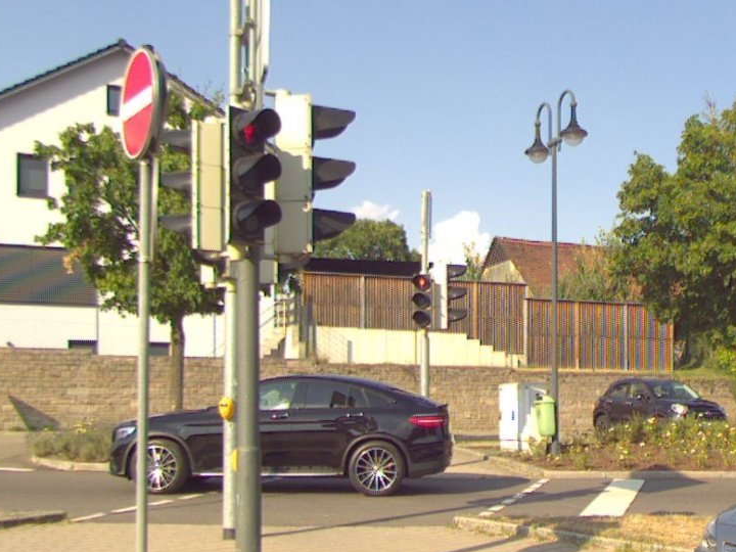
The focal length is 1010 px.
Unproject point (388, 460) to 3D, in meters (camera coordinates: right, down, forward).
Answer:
(0.29, 2.37, 13.55)

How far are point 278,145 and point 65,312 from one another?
28691 millimetres

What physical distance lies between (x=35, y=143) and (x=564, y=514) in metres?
13.1

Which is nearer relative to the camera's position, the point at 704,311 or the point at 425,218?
the point at 425,218

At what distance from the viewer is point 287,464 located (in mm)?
13625

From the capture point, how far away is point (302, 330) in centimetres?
3441

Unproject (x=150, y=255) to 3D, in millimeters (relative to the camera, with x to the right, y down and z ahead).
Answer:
(-1213, -99, 6129)

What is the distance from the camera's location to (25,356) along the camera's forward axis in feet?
97.7

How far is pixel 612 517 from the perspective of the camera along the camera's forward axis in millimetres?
9941

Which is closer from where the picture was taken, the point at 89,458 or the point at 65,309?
the point at 89,458

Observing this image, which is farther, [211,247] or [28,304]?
[28,304]

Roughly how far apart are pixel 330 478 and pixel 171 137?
8.66m

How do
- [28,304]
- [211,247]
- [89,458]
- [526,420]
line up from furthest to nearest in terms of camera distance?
[28,304], [526,420], [89,458], [211,247]

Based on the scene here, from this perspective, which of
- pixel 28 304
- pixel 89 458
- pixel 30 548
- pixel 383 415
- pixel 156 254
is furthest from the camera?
pixel 28 304

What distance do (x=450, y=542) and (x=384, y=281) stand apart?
87.7 ft

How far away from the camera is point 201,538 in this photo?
945cm

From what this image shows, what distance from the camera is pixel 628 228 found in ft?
71.5

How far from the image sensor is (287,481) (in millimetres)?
14842

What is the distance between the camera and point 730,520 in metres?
5.38

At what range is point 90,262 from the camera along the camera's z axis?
67.8 ft

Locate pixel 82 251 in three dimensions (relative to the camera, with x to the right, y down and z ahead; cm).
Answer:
(-542, -39, 2101)

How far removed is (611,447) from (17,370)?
58.4 ft

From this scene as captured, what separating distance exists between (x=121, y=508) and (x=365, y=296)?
23.9 metres
